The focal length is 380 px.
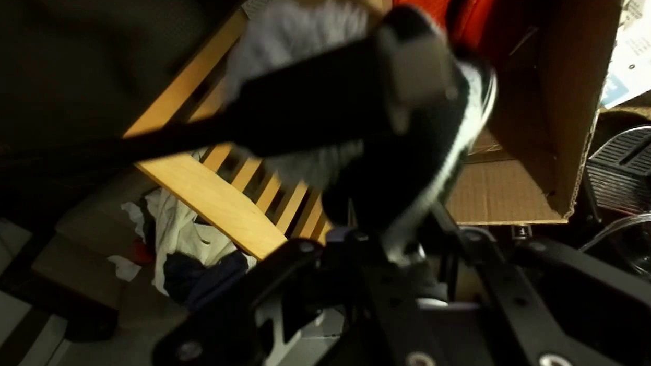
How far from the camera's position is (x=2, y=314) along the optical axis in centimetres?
219.0

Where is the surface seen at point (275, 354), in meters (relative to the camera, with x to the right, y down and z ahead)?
(-0.014, 0.047, 0.104)

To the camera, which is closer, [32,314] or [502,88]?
[502,88]

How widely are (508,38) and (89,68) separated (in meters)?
1.42

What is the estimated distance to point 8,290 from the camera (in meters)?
2.09

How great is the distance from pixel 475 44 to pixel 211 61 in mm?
459

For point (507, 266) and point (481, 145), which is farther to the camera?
point (481, 145)

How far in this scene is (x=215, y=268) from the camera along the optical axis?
50.49 inches

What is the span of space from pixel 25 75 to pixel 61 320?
1.82 meters

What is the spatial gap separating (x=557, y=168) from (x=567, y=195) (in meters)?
0.04

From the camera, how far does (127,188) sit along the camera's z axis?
167.1 cm

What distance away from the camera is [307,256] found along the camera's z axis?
0.384 feet

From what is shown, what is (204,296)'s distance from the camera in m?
1.27

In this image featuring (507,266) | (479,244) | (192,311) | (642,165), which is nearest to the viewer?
(507,266)

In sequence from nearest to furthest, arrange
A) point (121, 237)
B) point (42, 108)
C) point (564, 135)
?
1. point (564, 135)
2. point (42, 108)
3. point (121, 237)

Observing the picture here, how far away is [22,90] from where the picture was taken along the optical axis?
1.44m

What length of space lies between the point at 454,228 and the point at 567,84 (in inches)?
10.68

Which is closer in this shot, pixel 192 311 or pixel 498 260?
pixel 498 260

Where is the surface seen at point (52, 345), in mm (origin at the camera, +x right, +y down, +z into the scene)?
(-1751, 1042, 2463)

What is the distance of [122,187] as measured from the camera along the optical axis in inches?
66.22

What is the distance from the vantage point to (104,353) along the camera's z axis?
7.957 ft

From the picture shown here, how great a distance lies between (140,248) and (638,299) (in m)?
2.18

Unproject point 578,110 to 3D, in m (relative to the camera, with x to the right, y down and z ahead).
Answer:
(0.196, -0.056, 0.298)
